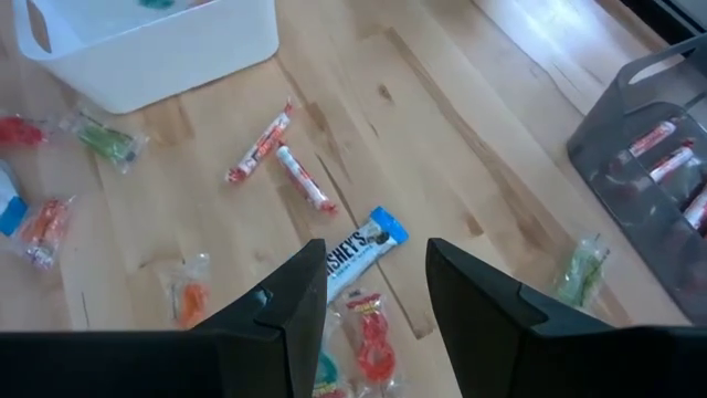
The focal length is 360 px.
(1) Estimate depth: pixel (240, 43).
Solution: 0.319 m.
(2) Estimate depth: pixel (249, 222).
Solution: 0.289 m.
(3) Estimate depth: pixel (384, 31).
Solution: 0.363 m.
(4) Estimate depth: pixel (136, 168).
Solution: 0.309 m.
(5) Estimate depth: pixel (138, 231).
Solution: 0.287 m.
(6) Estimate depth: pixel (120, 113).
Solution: 0.330 m.
